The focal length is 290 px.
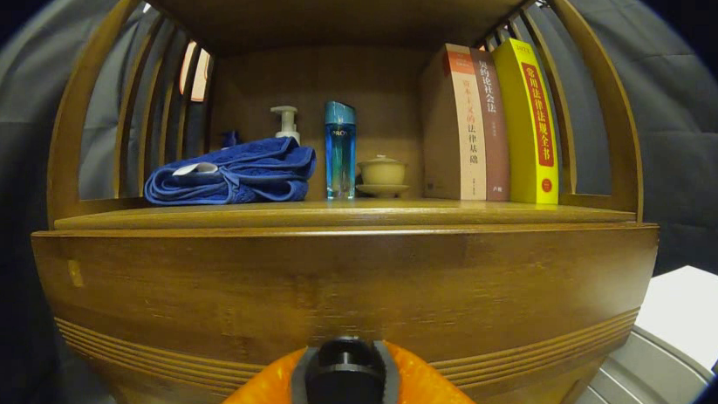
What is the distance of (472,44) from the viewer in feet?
1.56

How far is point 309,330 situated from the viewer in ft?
0.50

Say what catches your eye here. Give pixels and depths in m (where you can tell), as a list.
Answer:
- folded blue towel (232,173): 0.263 m
- pump bottle (286,123): 0.483 m
- tall blue bottle (340,150): 0.468 m
- small lidded cup (381,174): 0.447 m
- dark round knob (346,375)

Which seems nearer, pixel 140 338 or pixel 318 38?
pixel 140 338

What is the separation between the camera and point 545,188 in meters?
0.30

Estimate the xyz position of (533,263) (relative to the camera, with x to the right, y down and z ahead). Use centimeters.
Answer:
(12.5, 4.5, 17.1)

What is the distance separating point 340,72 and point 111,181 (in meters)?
0.46

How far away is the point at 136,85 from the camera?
0.26m

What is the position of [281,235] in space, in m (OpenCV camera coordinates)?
(-0.045, 0.021, 0.160)

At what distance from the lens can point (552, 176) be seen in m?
0.30

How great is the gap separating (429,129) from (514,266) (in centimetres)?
36.8

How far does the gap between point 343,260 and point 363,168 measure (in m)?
0.32

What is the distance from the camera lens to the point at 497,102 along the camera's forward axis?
360mm

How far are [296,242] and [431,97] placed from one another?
1.346 ft

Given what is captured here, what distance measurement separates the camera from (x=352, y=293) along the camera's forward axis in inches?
6.25

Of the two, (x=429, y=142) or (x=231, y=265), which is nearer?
(x=231, y=265)

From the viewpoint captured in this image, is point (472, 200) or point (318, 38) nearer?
point (472, 200)

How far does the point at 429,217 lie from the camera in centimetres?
17.1
